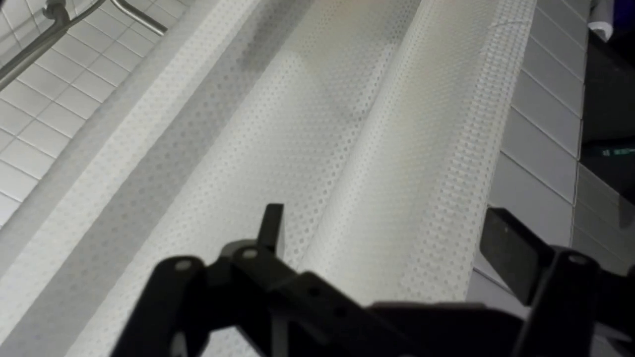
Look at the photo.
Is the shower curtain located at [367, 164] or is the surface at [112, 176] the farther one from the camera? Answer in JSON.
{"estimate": "shower curtain located at [367, 164]"}
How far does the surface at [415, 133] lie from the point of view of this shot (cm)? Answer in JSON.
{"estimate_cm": 41.7}
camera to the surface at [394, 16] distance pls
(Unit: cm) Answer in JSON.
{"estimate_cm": 41.8}
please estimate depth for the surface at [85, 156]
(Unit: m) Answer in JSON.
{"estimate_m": 0.239}
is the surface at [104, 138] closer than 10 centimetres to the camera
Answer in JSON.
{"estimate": false}
